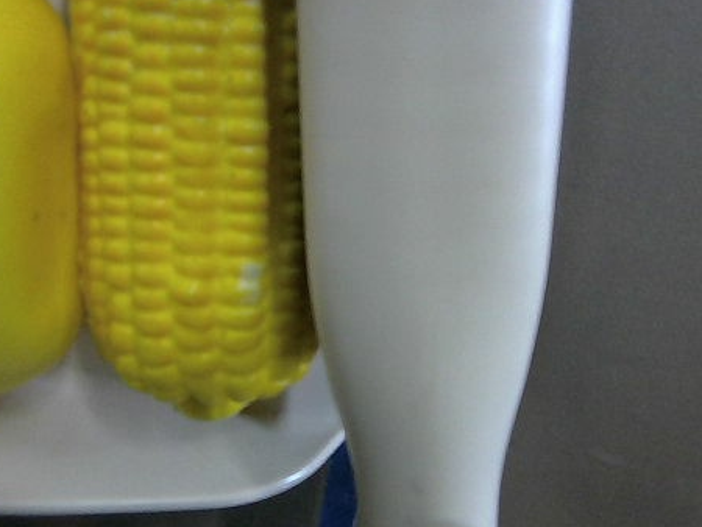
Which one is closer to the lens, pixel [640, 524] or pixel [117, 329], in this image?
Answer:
pixel [117, 329]
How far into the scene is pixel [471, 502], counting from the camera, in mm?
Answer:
114 mm
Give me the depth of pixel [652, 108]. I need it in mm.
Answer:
175 mm
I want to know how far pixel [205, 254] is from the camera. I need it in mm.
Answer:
127 mm
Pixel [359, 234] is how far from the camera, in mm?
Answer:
109 mm
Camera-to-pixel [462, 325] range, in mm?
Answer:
107 mm
